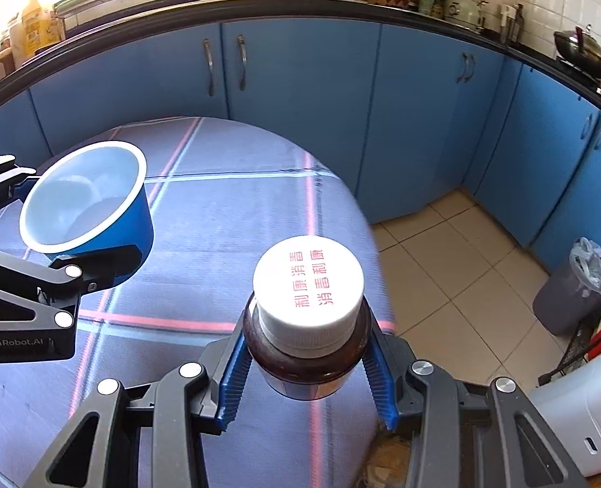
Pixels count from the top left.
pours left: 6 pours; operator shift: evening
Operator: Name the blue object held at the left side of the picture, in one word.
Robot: Cup
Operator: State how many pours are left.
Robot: 6 pours
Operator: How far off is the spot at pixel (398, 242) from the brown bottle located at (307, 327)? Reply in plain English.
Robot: The Euclidean distance from the brown bottle located at (307, 327) to the spot at pixel (398, 242) measures 104.6 centimetres.
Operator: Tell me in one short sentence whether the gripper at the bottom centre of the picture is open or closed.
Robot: The gripper is closed around a bottle.
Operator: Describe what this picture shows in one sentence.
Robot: A robot gripper holds a brown bottle with a white cap over a table with a blue checked cloth, while another gripper on the left holds a blue cup, in a kitchen with blue cabinets.
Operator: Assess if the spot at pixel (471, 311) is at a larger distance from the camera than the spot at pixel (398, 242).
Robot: no
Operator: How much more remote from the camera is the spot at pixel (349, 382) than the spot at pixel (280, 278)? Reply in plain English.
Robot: The spot at pixel (349, 382) is farther from the camera than the spot at pixel (280, 278) by 7.7 centimetres.
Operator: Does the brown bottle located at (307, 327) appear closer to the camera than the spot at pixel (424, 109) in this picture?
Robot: yes
